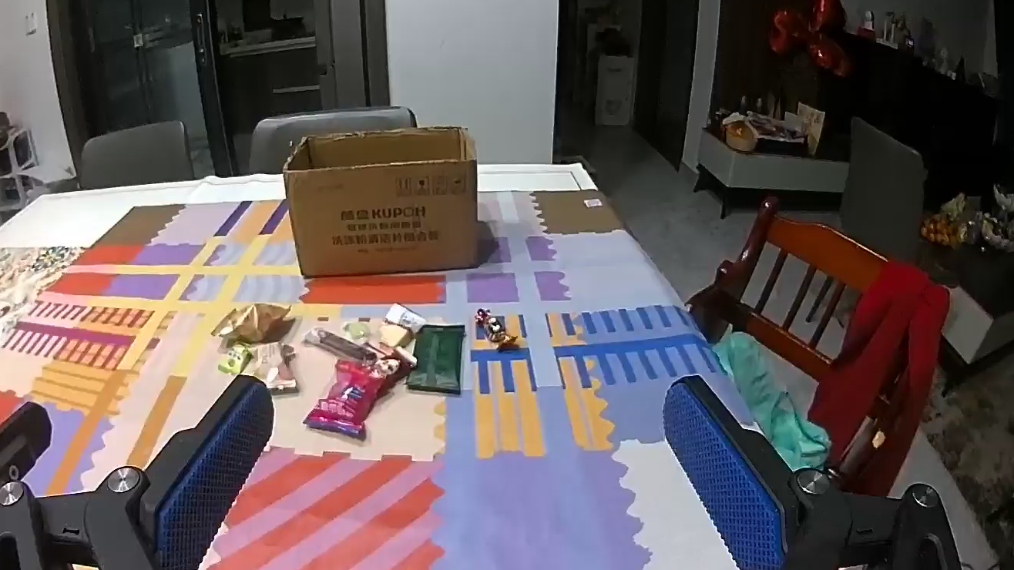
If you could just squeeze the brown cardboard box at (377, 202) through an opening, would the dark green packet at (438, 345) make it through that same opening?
yes
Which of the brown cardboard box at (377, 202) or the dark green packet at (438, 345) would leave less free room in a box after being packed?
the brown cardboard box
